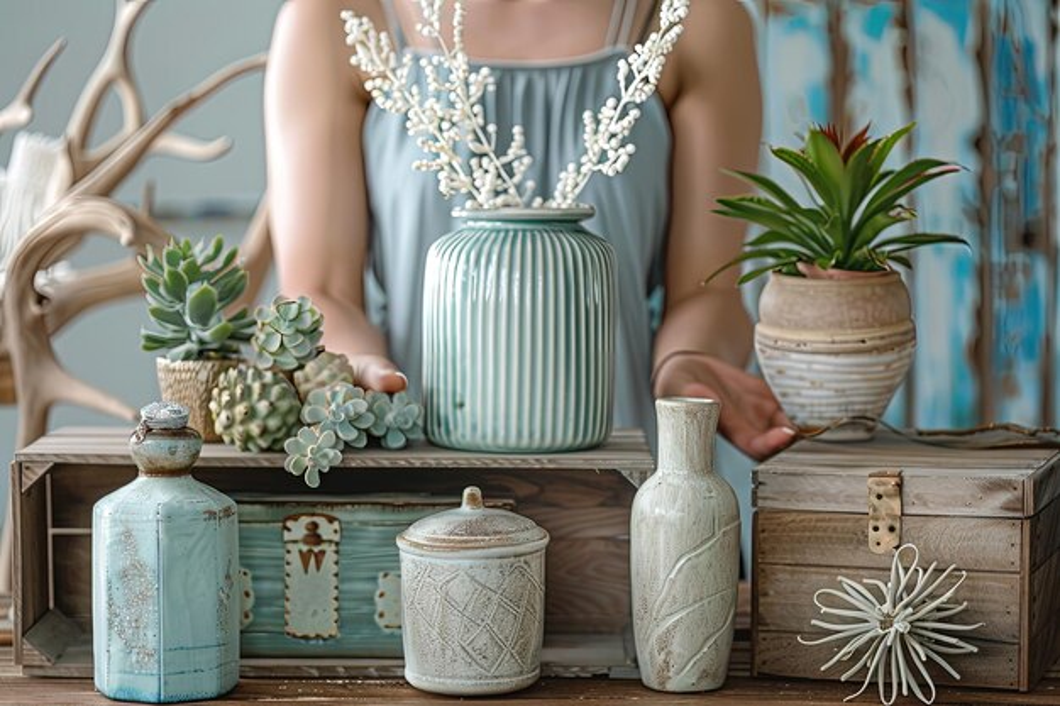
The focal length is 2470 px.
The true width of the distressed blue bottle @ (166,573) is 0.3 feet.
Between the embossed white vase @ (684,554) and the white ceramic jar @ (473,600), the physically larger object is the embossed white vase.
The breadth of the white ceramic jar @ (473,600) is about 0.3 feet.
